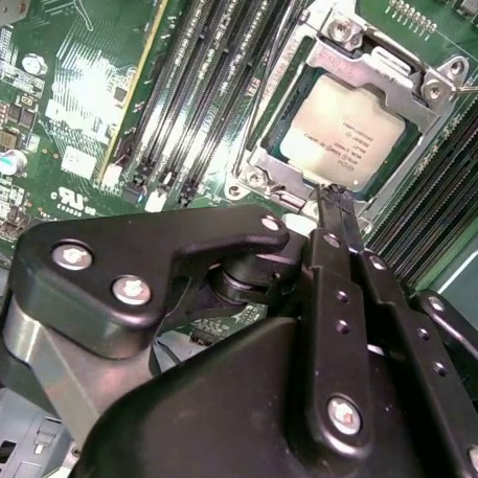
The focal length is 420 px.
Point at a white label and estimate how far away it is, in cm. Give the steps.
Pixel: (81, 163)
Edges: (63, 156), (93, 168)
Span in pixels = √((93 - 63)² + (168 - 156)²) = 32 px
Real span ≈ 1.3 cm
Depth = focal length · real span / span in pixels = 420 · 1.3 / 32 = 17.1 cm
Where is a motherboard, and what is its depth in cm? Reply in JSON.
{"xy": [136, 100], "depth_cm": 14.9}
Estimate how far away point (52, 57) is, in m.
0.16
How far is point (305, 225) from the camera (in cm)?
13.9
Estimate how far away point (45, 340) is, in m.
0.07
